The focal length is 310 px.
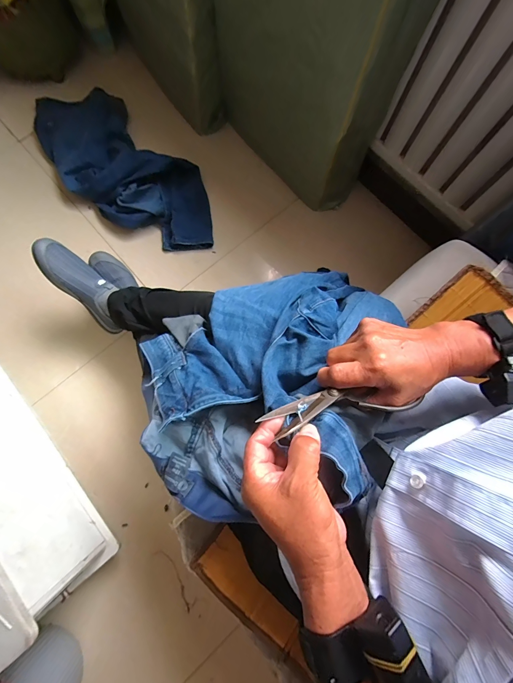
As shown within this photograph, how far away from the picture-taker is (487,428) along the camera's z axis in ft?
0.831

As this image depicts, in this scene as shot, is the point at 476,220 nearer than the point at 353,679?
No

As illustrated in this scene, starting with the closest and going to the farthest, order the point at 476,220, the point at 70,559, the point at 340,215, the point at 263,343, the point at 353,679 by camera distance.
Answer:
the point at 353,679 < the point at 263,343 < the point at 70,559 < the point at 476,220 < the point at 340,215

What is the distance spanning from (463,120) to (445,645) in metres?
1.020

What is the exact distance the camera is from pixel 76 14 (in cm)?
109.7

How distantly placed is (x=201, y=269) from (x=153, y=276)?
16.1cm

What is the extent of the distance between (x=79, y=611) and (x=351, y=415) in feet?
3.039

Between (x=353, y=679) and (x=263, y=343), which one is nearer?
(x=353, y=679)

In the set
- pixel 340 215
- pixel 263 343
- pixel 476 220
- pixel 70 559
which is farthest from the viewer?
pixel 340 215

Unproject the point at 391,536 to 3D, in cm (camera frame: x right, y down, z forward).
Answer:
(12.2, 17.7, 27.8)

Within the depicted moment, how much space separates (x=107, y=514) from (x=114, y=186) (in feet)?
3.245

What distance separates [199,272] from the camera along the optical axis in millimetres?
1038

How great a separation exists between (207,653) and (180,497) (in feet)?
2.164

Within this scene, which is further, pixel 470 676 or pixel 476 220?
pixel 476 220

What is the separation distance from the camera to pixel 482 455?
251mm

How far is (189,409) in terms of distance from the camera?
15.82 inches

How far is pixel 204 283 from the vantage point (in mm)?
1051

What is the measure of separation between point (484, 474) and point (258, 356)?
28.8 centimetres

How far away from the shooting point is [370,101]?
748mm

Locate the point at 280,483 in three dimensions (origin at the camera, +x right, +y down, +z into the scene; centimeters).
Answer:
(2.2, 12.7, 27.4)

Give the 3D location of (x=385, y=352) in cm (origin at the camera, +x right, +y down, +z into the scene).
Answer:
(13.5, 1.2, 32.0)

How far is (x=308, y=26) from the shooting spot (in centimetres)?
64.2

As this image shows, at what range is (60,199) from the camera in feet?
3.462
